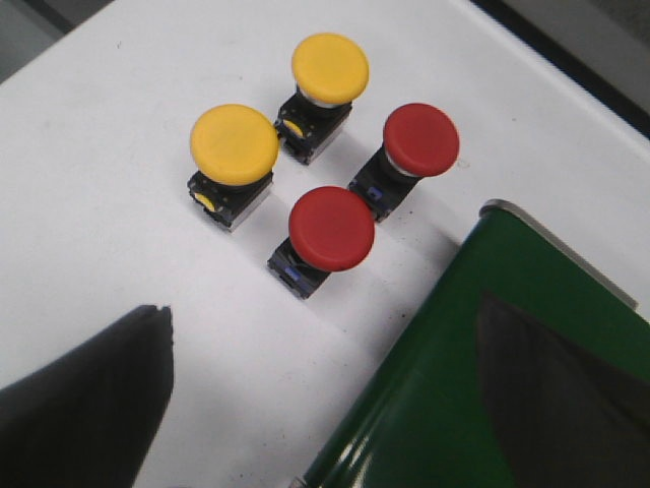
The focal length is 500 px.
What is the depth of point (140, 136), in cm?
28.4
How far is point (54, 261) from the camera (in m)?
0.254
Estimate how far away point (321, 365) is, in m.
0.267
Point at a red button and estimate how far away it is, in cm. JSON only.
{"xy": [330, 221], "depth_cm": 21.3}
